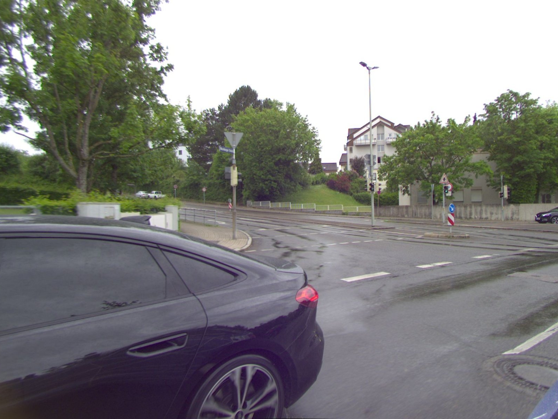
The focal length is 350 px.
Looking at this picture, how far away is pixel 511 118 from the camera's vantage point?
34.8 meters

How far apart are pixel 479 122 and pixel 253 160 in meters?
29.1

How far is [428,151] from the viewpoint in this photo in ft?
124

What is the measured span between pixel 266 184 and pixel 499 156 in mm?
29183

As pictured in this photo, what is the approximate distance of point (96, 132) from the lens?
1944 cm

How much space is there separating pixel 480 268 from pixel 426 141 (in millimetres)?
31981

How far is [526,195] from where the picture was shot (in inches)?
1395

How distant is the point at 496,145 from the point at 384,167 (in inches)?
507

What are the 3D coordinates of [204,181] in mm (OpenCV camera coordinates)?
(-13034, -4843, 61296)

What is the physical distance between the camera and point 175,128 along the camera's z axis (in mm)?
16027

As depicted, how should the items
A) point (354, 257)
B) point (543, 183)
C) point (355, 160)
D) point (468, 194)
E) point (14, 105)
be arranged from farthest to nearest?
point (355, 160) → point (468, 194) → point (543, 183) → point (14, 105) → point (354, 257)

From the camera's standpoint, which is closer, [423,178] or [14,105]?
[14,105]

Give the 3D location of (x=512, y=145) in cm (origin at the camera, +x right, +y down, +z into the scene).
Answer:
(2639, -692, 3795)

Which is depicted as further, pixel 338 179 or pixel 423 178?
pixel 338 179

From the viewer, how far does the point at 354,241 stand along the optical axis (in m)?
14.6

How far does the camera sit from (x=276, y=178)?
163 feet

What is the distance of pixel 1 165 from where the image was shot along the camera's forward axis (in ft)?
87.1

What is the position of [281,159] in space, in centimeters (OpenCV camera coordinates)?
(40, -678, 4868)

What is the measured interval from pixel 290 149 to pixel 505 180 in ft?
84.5

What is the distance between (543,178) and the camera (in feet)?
124

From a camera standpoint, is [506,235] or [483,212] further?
[483,212]

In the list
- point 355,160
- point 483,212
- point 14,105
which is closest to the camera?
point 14,105

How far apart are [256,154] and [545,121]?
33743mm
